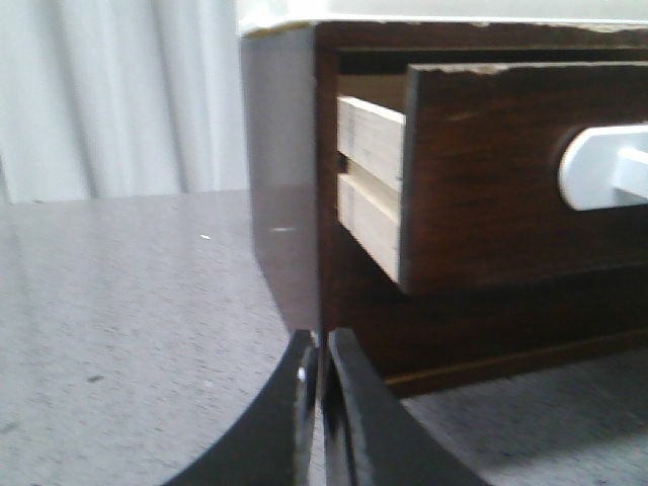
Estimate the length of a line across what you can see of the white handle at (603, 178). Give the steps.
Actual span ≈ 2.9 cm
Edges: (600, 126), (606, 207)
Span in pixels = sqrt((606 - 600)^2 + (207 - 126)^2) = 81 px
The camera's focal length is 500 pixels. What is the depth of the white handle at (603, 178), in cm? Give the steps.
Distance from the camera = focal length * actual span / span in pixels = 500 * 2.9 / 81 = 17.9 cm
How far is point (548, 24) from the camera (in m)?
0.253
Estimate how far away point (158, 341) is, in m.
0.361
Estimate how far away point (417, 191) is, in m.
0.164
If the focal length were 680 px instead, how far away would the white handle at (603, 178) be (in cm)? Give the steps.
Distance from the camera = focal length * actual span / span in pixels = 680 * 2.9 / 81 = 24.3 cm
